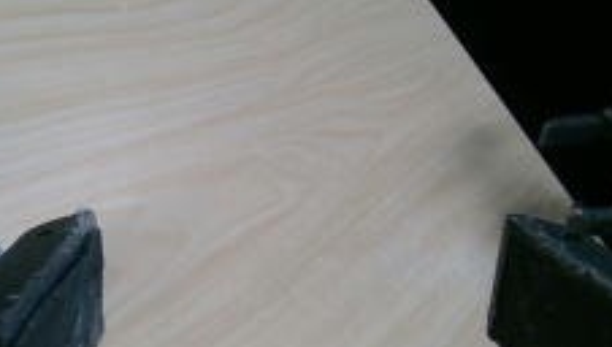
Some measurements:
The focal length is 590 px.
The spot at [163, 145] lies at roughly 29.3 centimeters from the camera.
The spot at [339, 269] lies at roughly 33.3 centimeters from the camera.
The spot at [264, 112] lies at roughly 35.8 centimeters from the camera.
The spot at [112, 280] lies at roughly 23.8 centimeters from the camera.
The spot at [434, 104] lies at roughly 50.4 centimeters from the camera.
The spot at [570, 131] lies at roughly 45.6 centimeters from the camera.
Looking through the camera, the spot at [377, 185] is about 39.7 centimeters away.
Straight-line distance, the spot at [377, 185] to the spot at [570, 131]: 16.2 centimeters.
